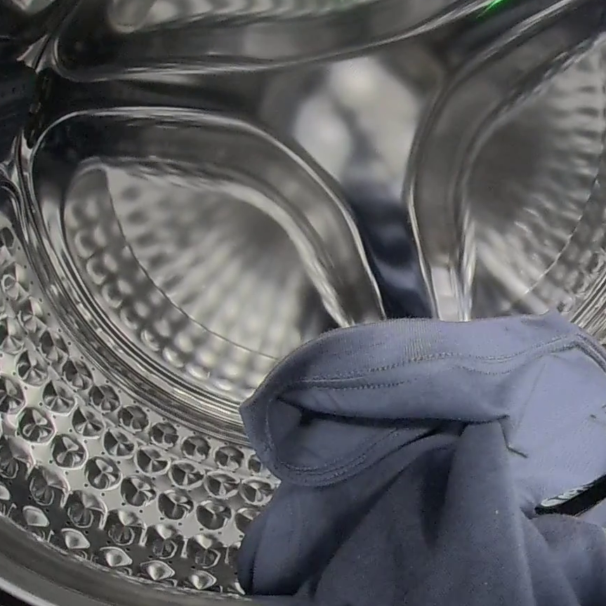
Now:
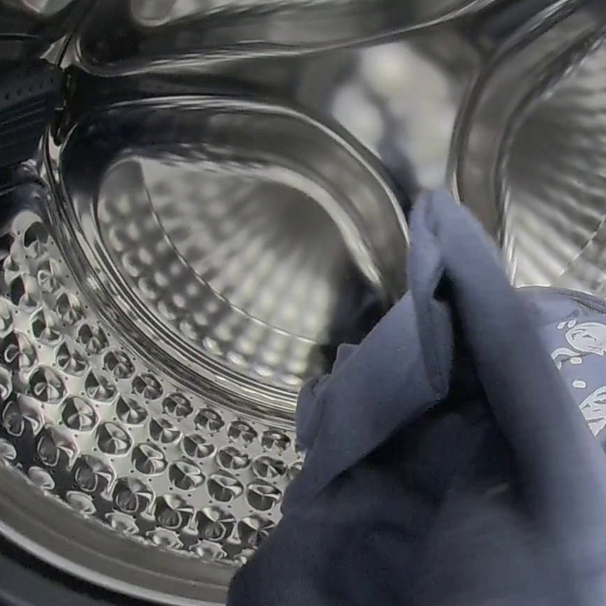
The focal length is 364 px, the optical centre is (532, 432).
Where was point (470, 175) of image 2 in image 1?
[428, 195]
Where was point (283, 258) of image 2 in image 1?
[248, 267]
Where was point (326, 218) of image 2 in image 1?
[285, 236]
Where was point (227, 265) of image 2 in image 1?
[192, 273]
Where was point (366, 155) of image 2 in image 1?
[324, 176]
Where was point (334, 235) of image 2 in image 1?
[294, 253]
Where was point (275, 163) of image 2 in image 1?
[237, 180]
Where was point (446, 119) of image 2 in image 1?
[407, 137]
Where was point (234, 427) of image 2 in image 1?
[189, 441]
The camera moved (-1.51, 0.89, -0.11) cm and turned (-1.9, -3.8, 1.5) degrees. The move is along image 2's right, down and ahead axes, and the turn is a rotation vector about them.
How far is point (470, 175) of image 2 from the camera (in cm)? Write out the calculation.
Same point in image 1: (428, 195)
Lens distortion: too large to triangulate
Estimated depth ≈ 20.4 cm
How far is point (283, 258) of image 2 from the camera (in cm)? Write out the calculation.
Same point in image 1: (248, 267)
Lens distortion: too large to triangulate
Estimated depth ≈ 20.1 cm
